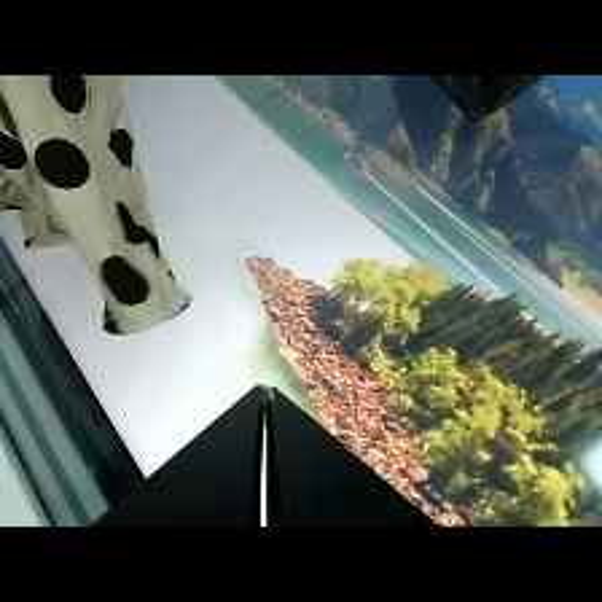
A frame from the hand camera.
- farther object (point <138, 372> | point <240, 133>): Point <240, 133>
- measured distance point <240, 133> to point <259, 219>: 10.2 centimetres
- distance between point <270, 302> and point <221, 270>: 5.4 centimetres
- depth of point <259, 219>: 49.5 centimetres
